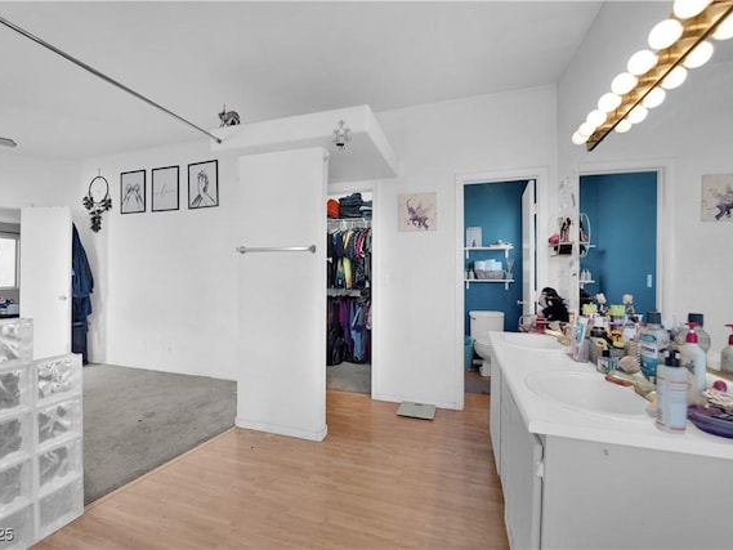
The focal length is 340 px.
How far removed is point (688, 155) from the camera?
44.1 inches

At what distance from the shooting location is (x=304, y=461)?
202 centimetres

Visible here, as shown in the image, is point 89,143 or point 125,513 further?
point 89,143

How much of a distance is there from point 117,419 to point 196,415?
57 centimetres

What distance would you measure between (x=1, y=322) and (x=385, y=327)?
2.41 m

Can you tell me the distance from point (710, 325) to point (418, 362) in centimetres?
208

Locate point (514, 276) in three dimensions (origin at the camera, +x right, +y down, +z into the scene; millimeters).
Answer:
(1758, 16, 4118)

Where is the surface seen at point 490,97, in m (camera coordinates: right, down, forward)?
(1.00, -1.44, 2.79)

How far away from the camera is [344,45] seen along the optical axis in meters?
2.14

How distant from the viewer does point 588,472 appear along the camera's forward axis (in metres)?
0.88

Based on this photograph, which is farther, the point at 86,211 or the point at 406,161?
the point at 86,211

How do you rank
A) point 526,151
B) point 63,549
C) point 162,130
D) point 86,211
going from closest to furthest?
point 63,549, point 526,151, point 162,130, point 86,211

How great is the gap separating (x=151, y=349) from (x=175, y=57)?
3.11m

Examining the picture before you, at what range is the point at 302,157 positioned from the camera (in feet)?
7.53

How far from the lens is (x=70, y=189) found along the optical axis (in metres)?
4.12

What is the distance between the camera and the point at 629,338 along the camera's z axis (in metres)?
1.40

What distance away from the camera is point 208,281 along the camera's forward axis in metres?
3.63

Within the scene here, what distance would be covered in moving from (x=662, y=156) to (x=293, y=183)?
6.25 feet

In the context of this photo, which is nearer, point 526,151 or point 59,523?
point 59,523

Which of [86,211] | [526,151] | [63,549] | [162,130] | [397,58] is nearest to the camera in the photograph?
[63,549]

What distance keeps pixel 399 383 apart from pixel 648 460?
2257 mm

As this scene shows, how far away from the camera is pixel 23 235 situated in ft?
12.3

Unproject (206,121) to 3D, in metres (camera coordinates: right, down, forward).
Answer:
(-1.55, -1.48, 3.20)
